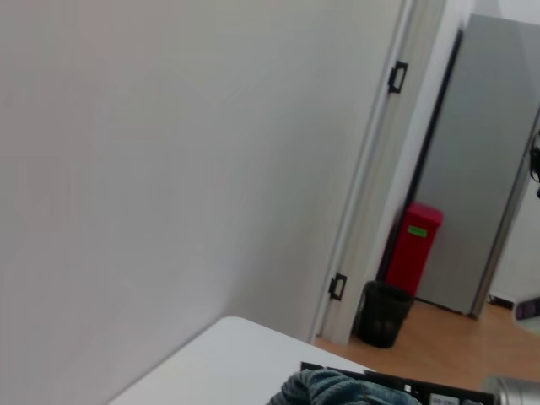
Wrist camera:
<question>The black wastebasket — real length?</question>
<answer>1 foot</answer>
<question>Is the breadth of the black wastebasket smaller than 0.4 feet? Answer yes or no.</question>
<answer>no</answer>
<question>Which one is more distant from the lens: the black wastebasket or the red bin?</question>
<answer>the red bin</answer>
